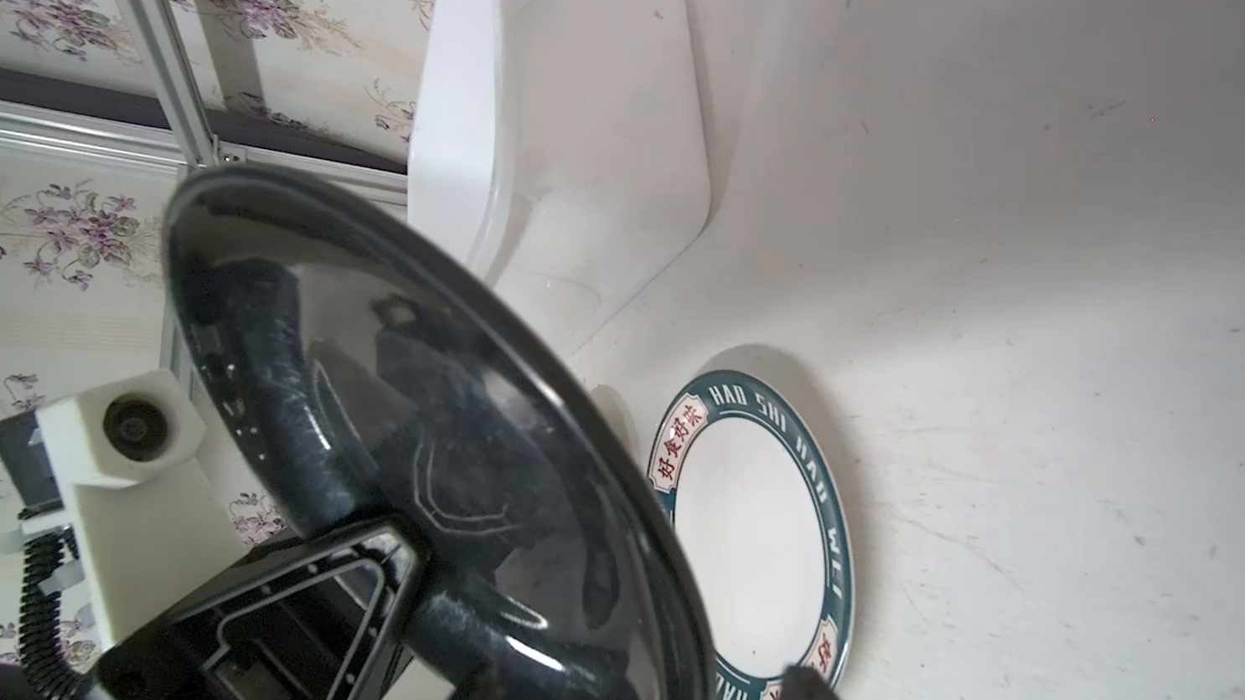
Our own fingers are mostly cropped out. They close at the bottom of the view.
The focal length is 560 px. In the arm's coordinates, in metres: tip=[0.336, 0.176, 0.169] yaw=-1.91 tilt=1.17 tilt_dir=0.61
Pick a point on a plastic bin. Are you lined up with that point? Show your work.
Plastic bin: pixel (559, 151)
Where the gripper would land, going straight down: (1114, 585)
Gap right in the image ≈ -0.173 m
Gap up in the image ≈ 0.175 m
Image right, in the arm's axes = (cos(yaw), sin(yaw)) = (cos(-1.91), sin(-1.91)) = (-0.333, -0.943)
Image up, in the arm's axes = (-sin(yaw), cos(yaw)) = (0.943, -0.333)
Move = gap right · image right + gap up · image up = -0.173 · (-0.333, -0.943) + 0.175 · (0.943, -0.333) = (0.223, 0.105) m
New position = tip + move = (0.336, 0.176) + (0.223, 0.105) = (0.559, 0.281) m
Distance to move = √(0.223² + 0.105²) = 0.246 m
Lined up (within 0.02 m)? 0.246 ≥ 0.02, so no
